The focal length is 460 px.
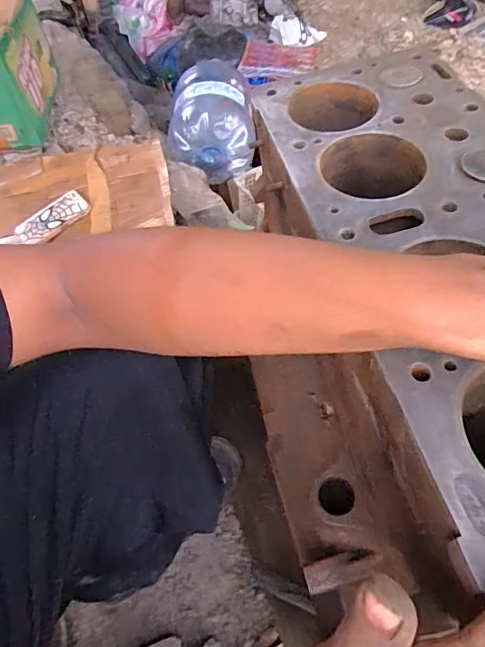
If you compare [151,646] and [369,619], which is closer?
[369,619]

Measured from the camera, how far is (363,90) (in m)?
0.408

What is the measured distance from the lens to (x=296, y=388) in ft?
1.772

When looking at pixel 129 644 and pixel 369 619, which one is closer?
pixel 369 619

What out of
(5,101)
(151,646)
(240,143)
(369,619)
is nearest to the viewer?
(369,619)

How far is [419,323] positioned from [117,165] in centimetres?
96.2

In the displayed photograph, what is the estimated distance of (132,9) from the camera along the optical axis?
1.834 meters

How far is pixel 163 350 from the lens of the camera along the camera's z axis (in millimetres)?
304

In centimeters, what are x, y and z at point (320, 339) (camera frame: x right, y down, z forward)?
(4.0, 0.7, 24.0)

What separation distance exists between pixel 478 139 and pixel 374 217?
0.114 meters

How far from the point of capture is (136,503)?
0.434m

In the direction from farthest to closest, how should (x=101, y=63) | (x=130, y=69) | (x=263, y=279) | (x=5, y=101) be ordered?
(x=130, y=69), (x=101, y=63), (x=5, y=101), (x=263, y=279)

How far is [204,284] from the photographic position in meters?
0.248

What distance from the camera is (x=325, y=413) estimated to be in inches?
17.49

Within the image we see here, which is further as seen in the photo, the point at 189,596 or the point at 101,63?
the point at 101,63

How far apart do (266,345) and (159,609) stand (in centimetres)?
55.6

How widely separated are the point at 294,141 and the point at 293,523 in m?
0.392

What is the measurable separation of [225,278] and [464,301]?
11.6cm

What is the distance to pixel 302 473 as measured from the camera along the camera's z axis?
53.2 cm

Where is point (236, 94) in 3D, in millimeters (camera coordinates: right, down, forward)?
(-15, -625, 1178)

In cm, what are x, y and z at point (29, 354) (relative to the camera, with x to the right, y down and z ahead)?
(-13.2, 1.7, 29.0)

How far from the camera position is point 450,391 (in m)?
0.242

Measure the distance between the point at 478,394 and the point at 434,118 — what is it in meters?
0.225
